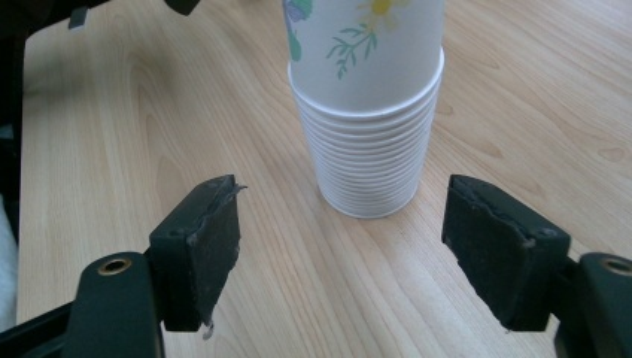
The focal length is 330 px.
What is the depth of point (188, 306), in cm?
7.0
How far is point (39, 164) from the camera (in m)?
0.30
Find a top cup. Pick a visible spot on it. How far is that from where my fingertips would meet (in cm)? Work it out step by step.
Where the fingertips would meet: pixel (341, 197), depth ≈ 11.2 cm
Top cup: pixel (365, 42), depth ≈ 11.2 cm
Ahead = object depth - fingertip depth = 11.2 - 11.2 = 0.0 cm
Right of the fingertips ≈ 0.9 cm
Down from the fingertips ≈ -5.4 cm
Straight-line distance = √(ahead² + right² + down²) = √(0.0² + 0.9² + (-5.4)²) = 5.5 cm
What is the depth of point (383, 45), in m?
0.11
